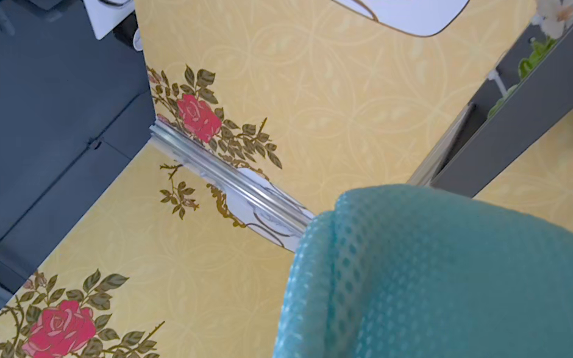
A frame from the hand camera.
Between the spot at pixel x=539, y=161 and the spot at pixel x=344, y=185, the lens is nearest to the spot at pixel x=539, y=161.
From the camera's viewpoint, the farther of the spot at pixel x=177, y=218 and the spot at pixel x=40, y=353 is the spot at pixel x=177, y=218.
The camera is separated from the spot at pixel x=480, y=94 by 0.44 m.
